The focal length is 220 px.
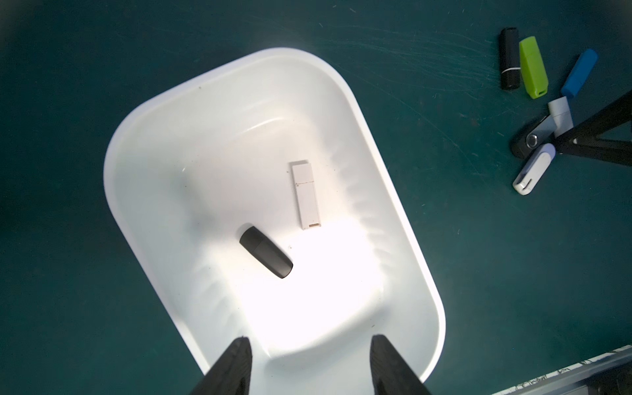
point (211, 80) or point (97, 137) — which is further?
point (97, 137)

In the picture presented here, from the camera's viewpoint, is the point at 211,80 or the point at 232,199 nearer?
the point at 211,80

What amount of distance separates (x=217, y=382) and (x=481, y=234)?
10.91 inches

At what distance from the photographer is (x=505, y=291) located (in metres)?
0.250

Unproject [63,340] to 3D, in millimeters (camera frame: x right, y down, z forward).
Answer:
(-210, 105, 185)

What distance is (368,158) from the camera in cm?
15.1

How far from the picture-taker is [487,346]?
0.819 ft

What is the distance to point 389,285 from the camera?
21.3cm

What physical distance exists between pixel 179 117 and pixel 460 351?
0.338m

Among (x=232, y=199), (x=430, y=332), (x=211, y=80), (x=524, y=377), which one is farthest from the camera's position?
(x=524, y=377)

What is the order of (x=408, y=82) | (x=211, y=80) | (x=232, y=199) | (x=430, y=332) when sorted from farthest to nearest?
1. (x=408, y=82)
2. (x=232, y=199)
3. (x=430, y=332)
4. (x=211, y=80)

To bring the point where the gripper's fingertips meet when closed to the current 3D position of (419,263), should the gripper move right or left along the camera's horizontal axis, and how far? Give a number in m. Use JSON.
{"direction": "right", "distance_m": 0.074}

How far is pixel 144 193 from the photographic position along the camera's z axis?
0.147 metres

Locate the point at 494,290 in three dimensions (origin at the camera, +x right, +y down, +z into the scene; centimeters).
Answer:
(20.3, 8.8, 24.8)

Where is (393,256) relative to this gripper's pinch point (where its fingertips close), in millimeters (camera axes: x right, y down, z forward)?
(67, -11, 90)

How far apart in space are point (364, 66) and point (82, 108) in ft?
0.808

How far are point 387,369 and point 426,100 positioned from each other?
0.766ft

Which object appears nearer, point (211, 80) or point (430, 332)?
point (211, 80)

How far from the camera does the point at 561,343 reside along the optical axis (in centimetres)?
26.5

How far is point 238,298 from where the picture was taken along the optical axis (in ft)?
0.661

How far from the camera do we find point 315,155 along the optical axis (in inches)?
8.15

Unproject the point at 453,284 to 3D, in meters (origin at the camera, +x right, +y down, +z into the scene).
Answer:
(0.152, 0.079, 0.240)

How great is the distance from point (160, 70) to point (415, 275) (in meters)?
0.259

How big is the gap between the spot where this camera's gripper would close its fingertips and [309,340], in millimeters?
139

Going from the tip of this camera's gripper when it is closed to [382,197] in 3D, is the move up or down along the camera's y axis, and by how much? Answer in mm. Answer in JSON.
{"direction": "up", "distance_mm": 56}

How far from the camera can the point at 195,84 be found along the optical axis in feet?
0.417

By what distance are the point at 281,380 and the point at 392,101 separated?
0.886 ft
